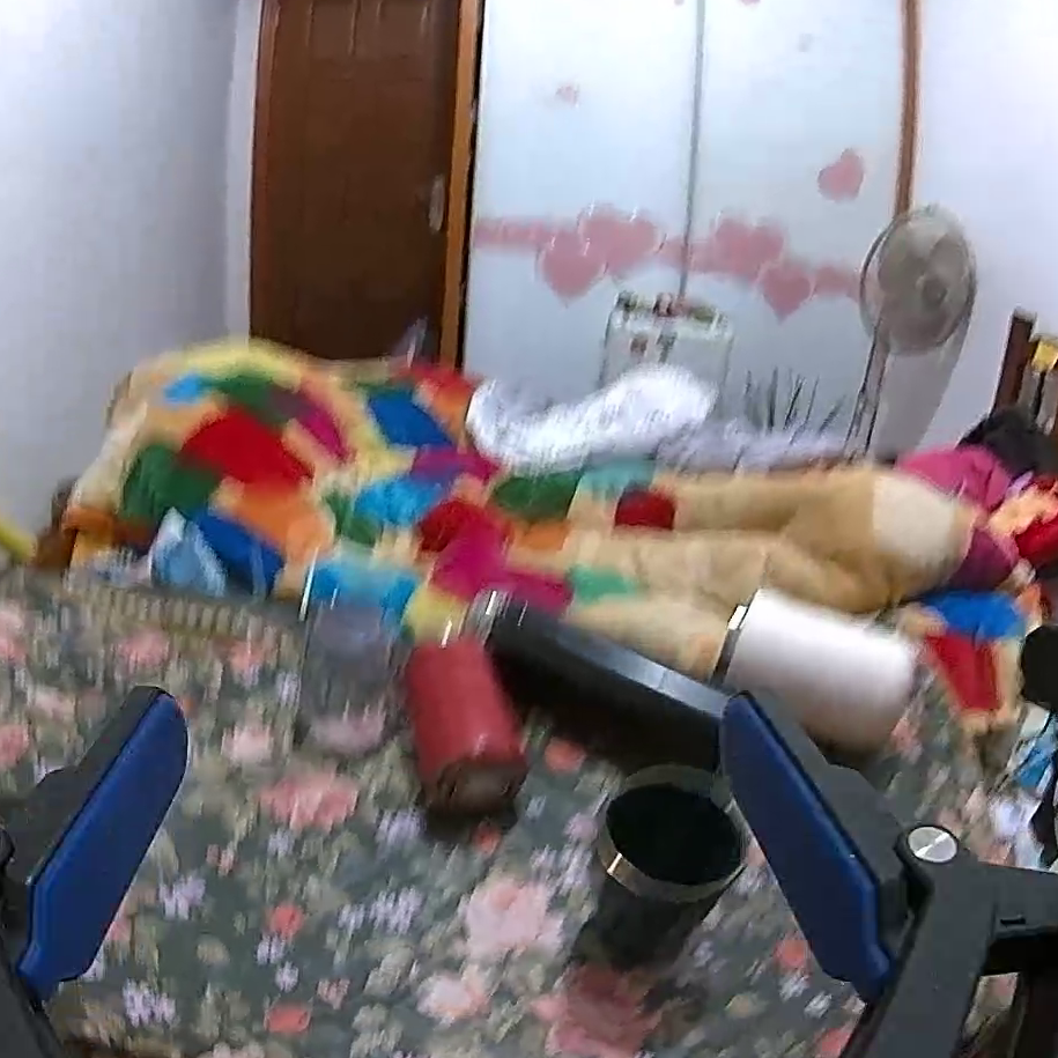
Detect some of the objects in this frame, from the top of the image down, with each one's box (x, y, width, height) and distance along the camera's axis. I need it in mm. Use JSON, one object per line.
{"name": "standing electric fan", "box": [850, 206, 126, 246], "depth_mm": 1528}
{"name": "colorful patchwork blanket", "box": [71, 341, 963, 376], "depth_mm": 1012}
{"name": "white paper roll", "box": [718, 591, 200, 161], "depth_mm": 400}
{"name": "clear glass jar", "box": [299, 601, 99, 155], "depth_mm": 423}
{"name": "red cylindrical bottle", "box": [404, 635, 123, 180], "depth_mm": 366}

